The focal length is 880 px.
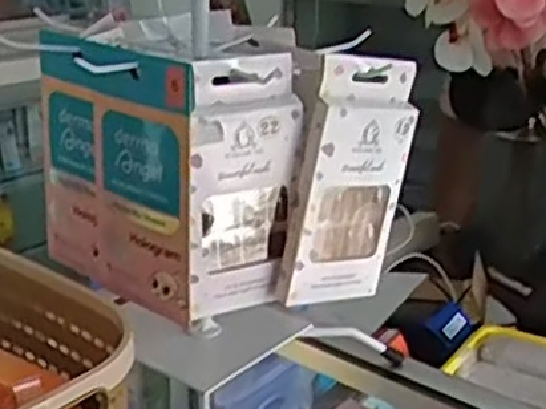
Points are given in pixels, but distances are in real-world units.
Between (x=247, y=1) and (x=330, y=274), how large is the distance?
8.041 ft

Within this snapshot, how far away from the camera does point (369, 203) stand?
0.51 m

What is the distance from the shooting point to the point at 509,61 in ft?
3.96

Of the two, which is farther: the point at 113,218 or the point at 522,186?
the point at 522,186

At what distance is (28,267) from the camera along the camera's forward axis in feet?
1.66

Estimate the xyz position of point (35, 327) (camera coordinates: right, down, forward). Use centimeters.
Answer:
(-14.1, 7.3, 52.8)

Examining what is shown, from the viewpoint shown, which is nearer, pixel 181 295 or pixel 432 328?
pixel 181 295

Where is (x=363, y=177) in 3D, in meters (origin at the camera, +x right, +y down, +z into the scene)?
(0.051, -0.015, 0.494)

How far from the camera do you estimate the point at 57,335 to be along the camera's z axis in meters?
0.51

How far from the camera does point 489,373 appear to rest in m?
0.93

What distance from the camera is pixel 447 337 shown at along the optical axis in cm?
104.5

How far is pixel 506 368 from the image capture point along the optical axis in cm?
94.0

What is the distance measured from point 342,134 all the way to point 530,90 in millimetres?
817

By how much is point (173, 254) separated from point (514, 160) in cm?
88.5

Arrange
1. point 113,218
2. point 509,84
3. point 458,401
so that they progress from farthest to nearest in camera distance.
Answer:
1. point 509,84
2. point 458,401
3. point 113,218

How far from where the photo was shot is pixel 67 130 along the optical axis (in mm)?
517

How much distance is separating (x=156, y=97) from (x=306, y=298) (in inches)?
5.60

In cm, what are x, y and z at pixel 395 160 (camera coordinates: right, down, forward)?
(7.0, -2.6, 50.1)

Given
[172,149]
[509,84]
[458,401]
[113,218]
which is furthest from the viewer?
[509,84]

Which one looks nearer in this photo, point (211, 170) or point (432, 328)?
point (211, 170)

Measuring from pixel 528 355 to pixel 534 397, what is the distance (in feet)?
0.21

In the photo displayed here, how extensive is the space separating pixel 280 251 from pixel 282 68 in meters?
0.10

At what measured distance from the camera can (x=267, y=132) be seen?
0.47 m
